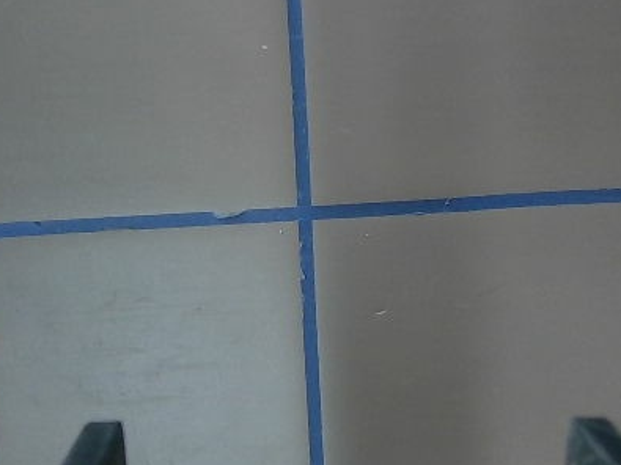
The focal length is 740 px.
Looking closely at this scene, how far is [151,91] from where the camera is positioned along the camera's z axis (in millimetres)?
504

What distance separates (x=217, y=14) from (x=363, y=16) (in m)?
0.099

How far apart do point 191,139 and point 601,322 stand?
314 mm

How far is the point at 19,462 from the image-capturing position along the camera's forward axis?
51.9cm

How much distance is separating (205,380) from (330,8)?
0.272 m

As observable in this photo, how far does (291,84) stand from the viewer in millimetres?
506

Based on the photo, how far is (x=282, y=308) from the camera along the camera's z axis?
515 millimetres

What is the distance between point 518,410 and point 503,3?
0.282m

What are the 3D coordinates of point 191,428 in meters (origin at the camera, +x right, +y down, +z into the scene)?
(-0.085, 0.140, 0.519)

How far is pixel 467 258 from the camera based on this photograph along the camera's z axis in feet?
1.689

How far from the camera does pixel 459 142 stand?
510 mm

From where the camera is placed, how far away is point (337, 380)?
0.519 metres

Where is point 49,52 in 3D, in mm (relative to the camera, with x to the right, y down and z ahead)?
(-178, -123, 501)

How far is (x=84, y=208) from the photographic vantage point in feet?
1.668

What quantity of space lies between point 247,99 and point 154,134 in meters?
0.068

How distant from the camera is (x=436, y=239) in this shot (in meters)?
0.514

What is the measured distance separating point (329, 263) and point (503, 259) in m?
0.121

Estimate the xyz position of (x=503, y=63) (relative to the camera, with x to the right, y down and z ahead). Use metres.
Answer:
(0.131, -0.115, 0.507)
